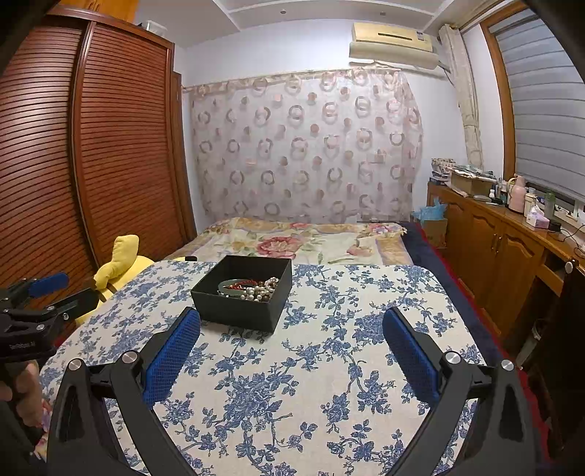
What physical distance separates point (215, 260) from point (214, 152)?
1.510 metres

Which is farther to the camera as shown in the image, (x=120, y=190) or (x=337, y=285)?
(x=120, y=190)

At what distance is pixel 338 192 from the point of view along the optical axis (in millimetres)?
2103

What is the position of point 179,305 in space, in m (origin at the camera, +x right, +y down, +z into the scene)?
(-0.205, 0.107, 0.366)

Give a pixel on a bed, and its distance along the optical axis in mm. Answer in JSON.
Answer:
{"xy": [307, 241], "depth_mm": 1300}

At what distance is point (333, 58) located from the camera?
1.573 metres

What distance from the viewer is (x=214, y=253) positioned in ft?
3.759

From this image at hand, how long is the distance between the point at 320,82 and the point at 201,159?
1444 mm

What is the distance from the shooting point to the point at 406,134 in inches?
68.44

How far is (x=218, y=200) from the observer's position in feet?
7.533

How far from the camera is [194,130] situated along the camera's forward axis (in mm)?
2008

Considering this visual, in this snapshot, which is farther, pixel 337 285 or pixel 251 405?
pixel 337 285

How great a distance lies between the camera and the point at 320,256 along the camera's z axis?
1133mm

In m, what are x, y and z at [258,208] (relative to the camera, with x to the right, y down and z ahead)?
(-0.336, -0.392, 2.276)

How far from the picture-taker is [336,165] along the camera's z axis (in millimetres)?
2004

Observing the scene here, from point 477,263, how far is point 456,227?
1.283 ft

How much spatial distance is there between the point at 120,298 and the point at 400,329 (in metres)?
0.521

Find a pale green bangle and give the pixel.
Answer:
[229, 286]

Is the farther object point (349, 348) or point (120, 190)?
point (120, 190)
